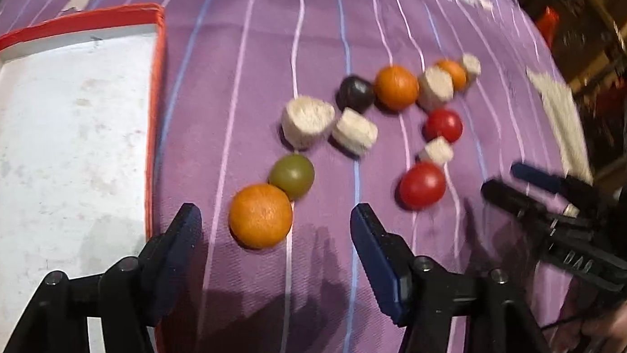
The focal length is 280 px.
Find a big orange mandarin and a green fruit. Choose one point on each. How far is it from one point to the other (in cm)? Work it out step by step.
Big orange mandarin: at (260, 210), depth ~ 13.8 cm
Green fruit: at (293, 174), depth ~ 15.6 cm
Offset across the image ~ 2.4 cm
Depth offset = 15.6 - 13.8 = 1.8 cm
Straight-line distance = sqrt(offset across the image**2 + depth offset**2) = sqrt(2.4**2 + 1.8**2) = 3.0 cm
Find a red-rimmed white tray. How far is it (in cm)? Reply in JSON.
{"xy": [45, 186], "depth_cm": 14.0}
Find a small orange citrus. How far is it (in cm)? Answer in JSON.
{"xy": [456, 72], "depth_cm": 21.0}
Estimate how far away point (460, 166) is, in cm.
19.7
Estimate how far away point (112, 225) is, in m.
0.141
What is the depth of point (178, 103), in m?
0.184
